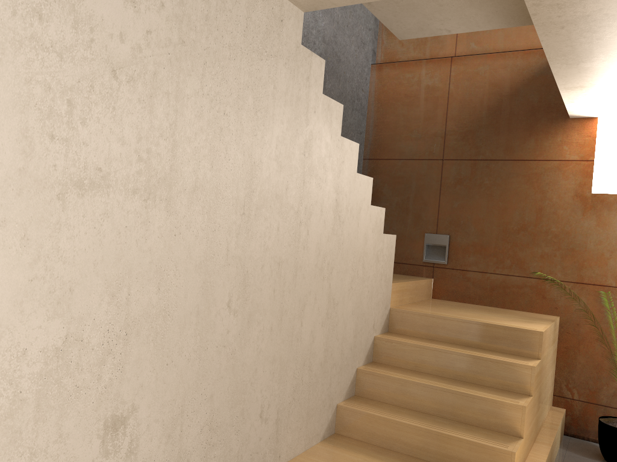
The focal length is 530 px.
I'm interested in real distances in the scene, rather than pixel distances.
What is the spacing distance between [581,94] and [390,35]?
2.15 m

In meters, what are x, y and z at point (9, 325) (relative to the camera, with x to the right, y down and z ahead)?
(-0.83, 0.26, 1.49)

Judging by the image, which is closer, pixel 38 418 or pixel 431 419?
pixel 38 418

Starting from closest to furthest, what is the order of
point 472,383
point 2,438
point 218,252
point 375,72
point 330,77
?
point 2,438 → point 218,252 → point 472,383 → point 330,77 → point 375,72

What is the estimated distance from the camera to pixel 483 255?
181 inches

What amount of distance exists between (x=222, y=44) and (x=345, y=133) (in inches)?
110

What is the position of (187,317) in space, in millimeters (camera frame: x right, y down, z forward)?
(-476, 343, 2106)

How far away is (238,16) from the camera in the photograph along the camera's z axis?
2233 millimetres

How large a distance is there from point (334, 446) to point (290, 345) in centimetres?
76

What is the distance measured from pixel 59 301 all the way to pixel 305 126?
60.7 inches

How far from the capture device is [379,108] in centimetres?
515

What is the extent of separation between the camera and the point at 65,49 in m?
1.57

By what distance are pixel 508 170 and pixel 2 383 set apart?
4.07 meters

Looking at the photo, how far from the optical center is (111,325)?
1.79 metres

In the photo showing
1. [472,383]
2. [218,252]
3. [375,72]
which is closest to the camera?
[218,252]

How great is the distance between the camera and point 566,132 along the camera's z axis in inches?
170

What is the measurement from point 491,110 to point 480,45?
25.6 inches

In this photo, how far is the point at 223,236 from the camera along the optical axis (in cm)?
225

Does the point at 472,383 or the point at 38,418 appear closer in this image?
the point at 38,418

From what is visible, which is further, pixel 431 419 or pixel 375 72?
pixel 375 72

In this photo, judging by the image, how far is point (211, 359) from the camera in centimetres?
225

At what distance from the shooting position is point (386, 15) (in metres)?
3.33

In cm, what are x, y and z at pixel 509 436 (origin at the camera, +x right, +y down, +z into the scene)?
(113, 116, 300)
